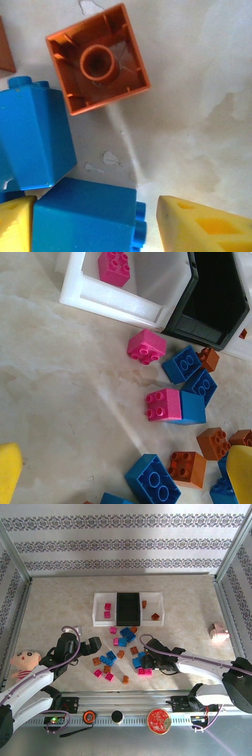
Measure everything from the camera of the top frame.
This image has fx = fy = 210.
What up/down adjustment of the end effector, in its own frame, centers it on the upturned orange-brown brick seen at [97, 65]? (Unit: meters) Looking through the wrist camera, the vertical separation between the gripper's forward line and the upturned orange-brown brick seen at [97, 65] is 0.058 meters up.
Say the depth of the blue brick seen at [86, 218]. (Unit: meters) The z-distance from the camera to the blue brick seen at [86, 218] is 0.074 meters.
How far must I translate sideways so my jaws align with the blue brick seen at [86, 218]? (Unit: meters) The arm's lateral step to align the jaws with the blue brick seen at [86, 218] is 0.004 meters to the left.
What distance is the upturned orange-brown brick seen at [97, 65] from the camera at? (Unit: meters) Looking through the camera, the upturned orange-brown brick seen at [97, 65] is about 0.088 meters away.
